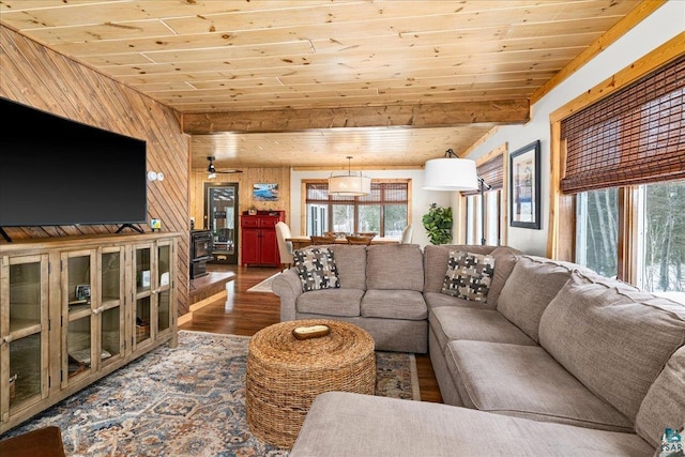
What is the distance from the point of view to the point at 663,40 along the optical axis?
1.73 metres

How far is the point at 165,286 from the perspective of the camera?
3020mm

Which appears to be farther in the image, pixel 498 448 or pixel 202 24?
pixel 202 24

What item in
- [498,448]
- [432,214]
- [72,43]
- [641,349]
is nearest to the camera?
[498,448]

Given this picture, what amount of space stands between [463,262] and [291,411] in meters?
2.05

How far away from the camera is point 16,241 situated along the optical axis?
201cm

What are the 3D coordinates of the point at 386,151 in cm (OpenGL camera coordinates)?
(77, 134, -600)

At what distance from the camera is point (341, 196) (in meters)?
7.91

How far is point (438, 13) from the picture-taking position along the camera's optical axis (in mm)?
1960

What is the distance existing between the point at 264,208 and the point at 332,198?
161cm

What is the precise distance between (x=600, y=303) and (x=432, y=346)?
4.33ft

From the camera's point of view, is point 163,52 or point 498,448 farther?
point 163,52

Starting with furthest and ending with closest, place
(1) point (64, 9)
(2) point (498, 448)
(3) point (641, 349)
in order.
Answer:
(1) point (64, 9) > (3) point (641, 349) > (2) point (498, 448)

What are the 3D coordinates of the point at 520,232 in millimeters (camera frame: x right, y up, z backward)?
(1847, -44, -3588)

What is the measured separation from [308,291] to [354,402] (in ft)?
6.86

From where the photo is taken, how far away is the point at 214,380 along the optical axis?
2.50 meters

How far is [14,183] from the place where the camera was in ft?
6.68

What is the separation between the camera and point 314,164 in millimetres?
7613

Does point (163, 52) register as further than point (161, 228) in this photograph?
No

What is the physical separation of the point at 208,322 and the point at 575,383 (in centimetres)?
345

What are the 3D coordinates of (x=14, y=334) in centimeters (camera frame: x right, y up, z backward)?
(-174, -56, -184)

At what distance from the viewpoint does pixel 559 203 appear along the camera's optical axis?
2.79m

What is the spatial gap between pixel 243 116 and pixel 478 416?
3.56 meters
